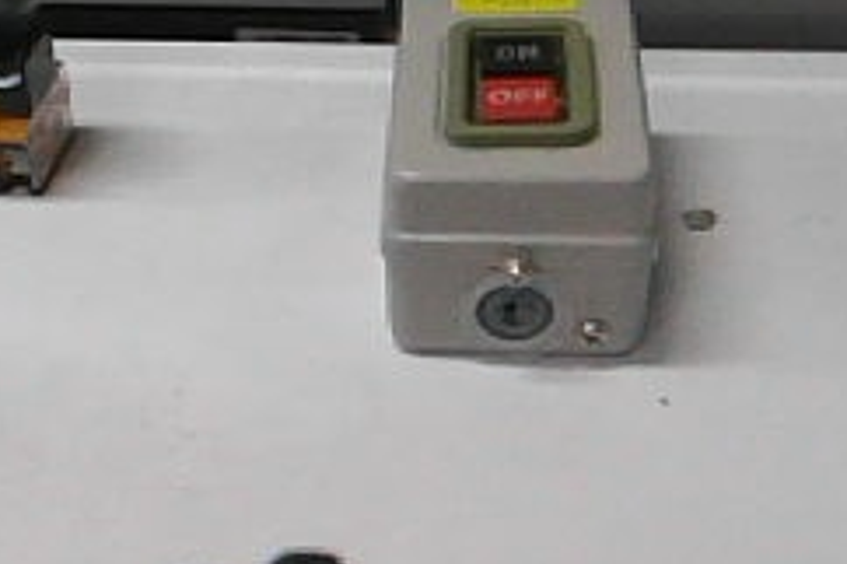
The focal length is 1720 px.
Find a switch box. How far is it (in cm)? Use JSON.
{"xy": [519, 169], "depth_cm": 36.4}
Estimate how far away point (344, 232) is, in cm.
43.8
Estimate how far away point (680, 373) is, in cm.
38.3
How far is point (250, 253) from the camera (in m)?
0.43
